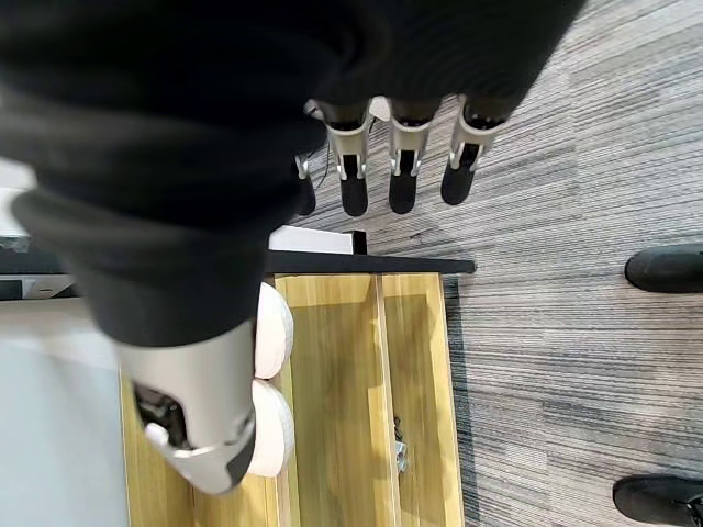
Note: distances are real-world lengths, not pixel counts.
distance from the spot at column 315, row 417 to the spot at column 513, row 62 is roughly 56.9 centimeters
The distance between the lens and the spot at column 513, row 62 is 6.2 centimeters.
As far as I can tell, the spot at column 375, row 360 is 48.0 centimeters from the camera.
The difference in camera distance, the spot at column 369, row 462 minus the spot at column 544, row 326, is -9.8 centimeters.
